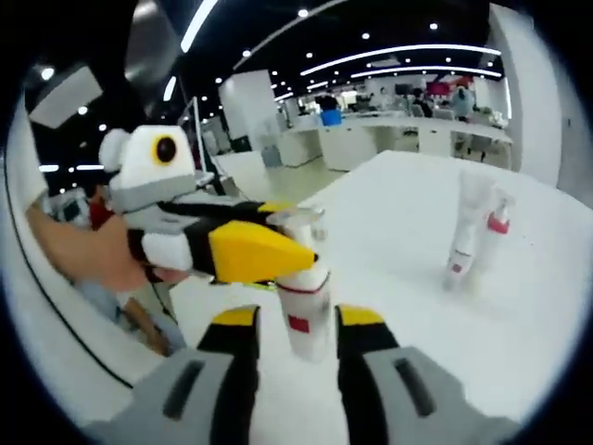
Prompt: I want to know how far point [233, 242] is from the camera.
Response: 8.6 centimeters.

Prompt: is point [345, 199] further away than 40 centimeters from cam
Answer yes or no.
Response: Yes

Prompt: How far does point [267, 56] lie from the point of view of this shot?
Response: Looks like 314.4 centimeters.

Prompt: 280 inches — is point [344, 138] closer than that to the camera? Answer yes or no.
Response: Yes

